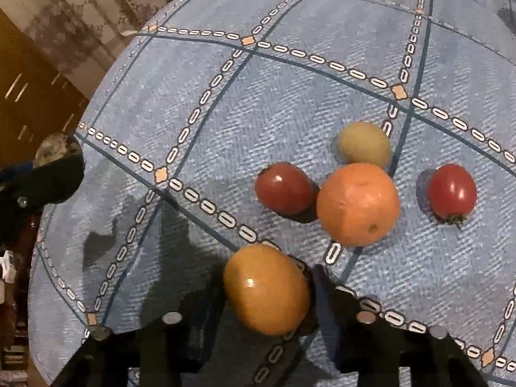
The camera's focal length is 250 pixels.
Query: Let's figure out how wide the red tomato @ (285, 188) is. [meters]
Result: Measured across, the red tomato @ (285, 188) comes to 0.030 m.
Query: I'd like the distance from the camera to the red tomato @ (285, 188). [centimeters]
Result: The camera is separated from the red tomato @ (285, 188) by 11.8 cm.
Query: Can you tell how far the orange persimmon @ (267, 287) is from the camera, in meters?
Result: The orange persimmon @ (267, 287) is at a depth of 0.098 m.
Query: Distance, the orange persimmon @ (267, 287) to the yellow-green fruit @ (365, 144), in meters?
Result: The straight-line distance between the orange persimmon @ (267, 287) and the yellow-green fruit @ (365, 144) is 0.084 m.
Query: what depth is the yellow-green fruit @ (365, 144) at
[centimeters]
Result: The yellow-green fruit @ (365, 144) is at a depth of 11.4 cm.
